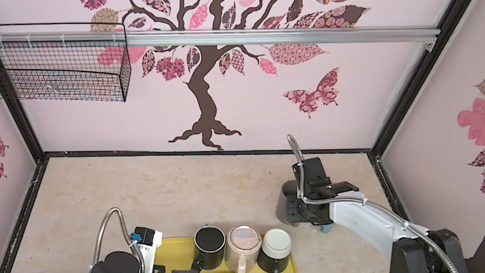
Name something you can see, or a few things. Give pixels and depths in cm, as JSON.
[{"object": "pink beige mug", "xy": [244, 245], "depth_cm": 85.4}, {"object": "black white mug", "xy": [273, 257], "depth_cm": 90.0}]
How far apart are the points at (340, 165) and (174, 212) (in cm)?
58.9
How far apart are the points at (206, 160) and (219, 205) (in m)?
0.196
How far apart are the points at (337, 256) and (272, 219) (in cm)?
20.2
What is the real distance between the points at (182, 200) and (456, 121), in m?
0.765
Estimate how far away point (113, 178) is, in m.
1.172
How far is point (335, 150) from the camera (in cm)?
127.7
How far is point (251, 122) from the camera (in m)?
1.203
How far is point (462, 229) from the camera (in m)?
0.835
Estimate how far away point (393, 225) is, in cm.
55.8
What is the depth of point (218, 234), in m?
0.917
